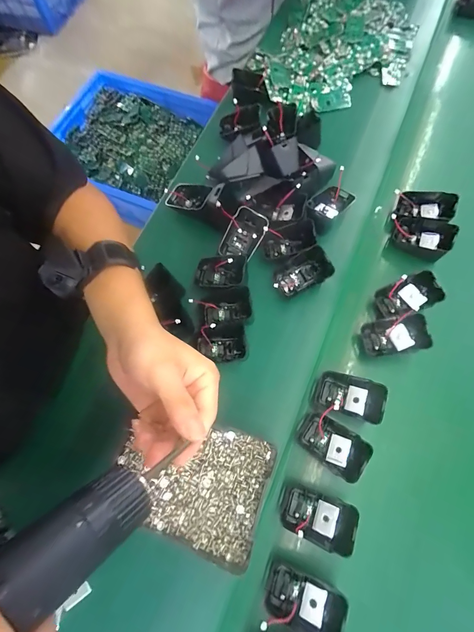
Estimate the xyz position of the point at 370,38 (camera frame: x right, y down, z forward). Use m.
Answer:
(0.225, -0.467, 0.533)

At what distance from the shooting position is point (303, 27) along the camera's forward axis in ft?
1.884

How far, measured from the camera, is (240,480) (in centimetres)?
31.9

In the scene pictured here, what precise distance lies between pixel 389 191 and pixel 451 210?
88mm

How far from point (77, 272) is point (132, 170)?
0.762 m

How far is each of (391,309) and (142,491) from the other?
13.78 inches

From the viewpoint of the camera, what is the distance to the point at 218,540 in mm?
300

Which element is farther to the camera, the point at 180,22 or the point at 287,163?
the point at 180,22

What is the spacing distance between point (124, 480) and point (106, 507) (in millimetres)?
15

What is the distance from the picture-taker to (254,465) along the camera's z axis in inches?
12.65

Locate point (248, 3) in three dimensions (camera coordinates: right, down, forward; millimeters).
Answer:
(24, -672, 683)

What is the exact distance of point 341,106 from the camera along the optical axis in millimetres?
515

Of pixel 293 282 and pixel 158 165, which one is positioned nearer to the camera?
pixel 293 282

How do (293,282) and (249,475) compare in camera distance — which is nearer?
(249,475)

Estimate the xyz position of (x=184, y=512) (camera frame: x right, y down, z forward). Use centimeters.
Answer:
(-5.1, 19.1, 30.8)

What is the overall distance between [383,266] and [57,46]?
2189mm

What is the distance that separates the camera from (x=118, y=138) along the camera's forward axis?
932 millimetres

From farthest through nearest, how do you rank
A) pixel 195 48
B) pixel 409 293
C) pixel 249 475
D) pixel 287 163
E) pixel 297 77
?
pixel 195 48, pixel 297 77, pixel 287 163, pixel 409 293, pixel 249 475

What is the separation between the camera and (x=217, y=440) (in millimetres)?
329

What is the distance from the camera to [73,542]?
0.140 m

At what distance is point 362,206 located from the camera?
46.3 cm

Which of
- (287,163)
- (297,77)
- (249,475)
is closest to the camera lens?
(249,475)

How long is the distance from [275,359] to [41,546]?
341 millimetres
